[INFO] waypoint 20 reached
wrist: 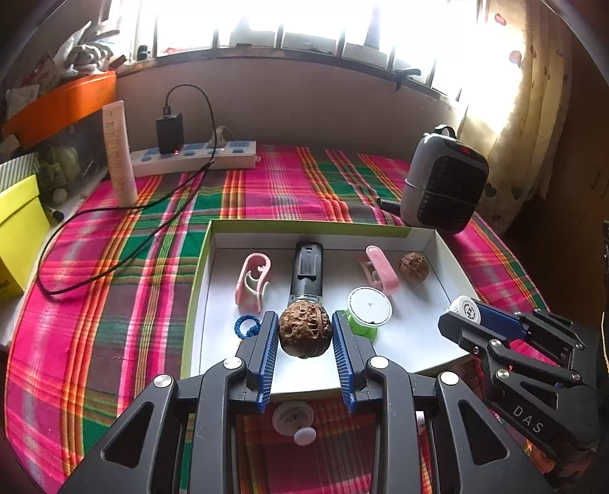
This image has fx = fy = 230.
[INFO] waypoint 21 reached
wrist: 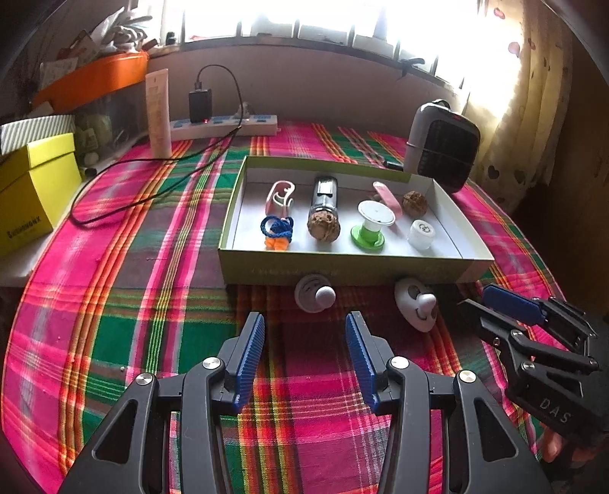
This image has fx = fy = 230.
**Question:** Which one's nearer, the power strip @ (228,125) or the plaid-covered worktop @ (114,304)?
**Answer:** the plaid-covered worktop

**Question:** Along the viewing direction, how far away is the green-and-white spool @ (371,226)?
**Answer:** roughly 193mm

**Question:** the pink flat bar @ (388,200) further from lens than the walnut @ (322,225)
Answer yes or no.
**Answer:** yes

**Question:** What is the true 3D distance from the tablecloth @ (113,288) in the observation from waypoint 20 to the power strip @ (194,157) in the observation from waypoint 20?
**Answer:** roughly 242mm

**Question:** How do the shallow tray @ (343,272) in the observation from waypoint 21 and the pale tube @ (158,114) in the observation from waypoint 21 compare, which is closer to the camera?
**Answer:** the shallow tray

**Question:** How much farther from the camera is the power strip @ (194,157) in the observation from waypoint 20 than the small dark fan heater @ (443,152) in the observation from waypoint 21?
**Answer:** 47mm

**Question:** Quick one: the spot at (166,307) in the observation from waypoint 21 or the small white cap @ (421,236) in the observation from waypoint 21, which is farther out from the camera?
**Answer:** the small white cap @ (421,236) in the observation from waypoint 21

